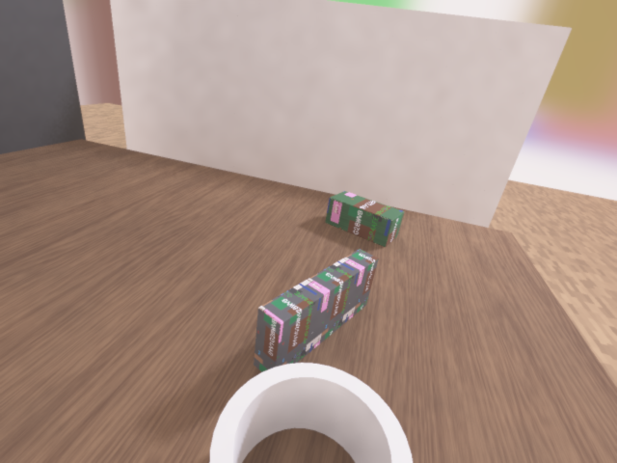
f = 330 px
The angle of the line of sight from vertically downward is 63 degrees.
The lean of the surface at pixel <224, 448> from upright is 90 degrees.
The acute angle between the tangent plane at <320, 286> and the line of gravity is 90 degrees.
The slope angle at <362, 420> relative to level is 90 degrees.
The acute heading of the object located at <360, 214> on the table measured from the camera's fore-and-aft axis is 59 degrees.
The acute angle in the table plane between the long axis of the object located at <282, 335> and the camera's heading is 36 degrees.
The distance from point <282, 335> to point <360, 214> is 0.271 m.
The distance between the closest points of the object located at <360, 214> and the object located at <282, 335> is 0.133 m.
